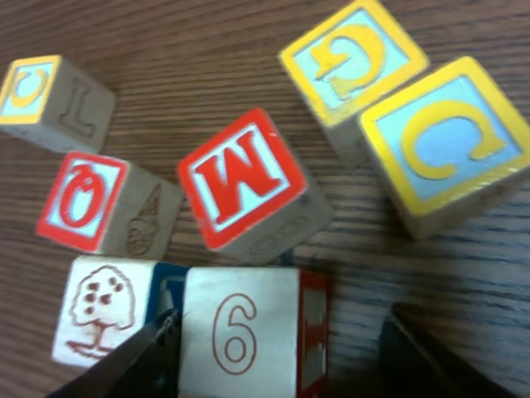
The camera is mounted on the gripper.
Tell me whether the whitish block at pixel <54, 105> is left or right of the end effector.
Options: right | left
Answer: left
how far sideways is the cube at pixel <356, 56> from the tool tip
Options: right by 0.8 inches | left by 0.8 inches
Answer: right by 0.8 inches
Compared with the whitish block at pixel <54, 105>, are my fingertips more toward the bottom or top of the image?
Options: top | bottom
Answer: bottom
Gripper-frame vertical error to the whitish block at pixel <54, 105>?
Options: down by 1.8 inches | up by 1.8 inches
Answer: up by 1.8 inches
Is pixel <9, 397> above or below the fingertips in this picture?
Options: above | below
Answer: below
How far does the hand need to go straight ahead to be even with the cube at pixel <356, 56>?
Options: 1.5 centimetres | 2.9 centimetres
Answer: 2.9 centimetres
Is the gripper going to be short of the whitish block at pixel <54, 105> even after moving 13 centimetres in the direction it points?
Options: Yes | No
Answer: No
